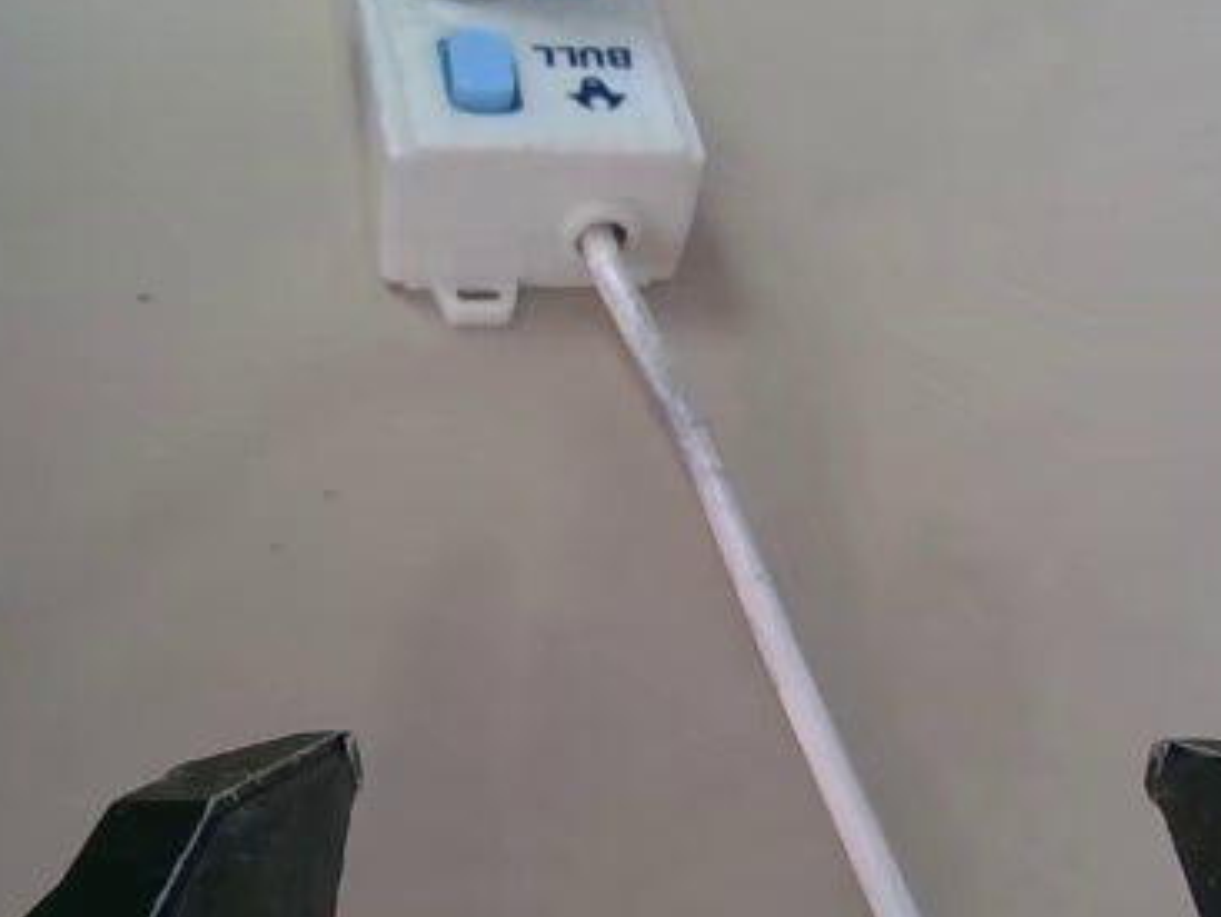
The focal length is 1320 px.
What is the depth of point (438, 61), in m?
0.23
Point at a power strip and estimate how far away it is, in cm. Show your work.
Location: (525, 115)
Edges: (365, 95), (669, 53)
Apparent size = sqrt((669 - 365)^2 + (95 - 53)^2) = 307 px
True size ≈ 5.7 cm
Distance from the camera = focal length * true size / apparent size = 1320 * 5.7 / 307 = 24.5 cm
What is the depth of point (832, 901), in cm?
19.6
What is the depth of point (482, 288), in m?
0.24
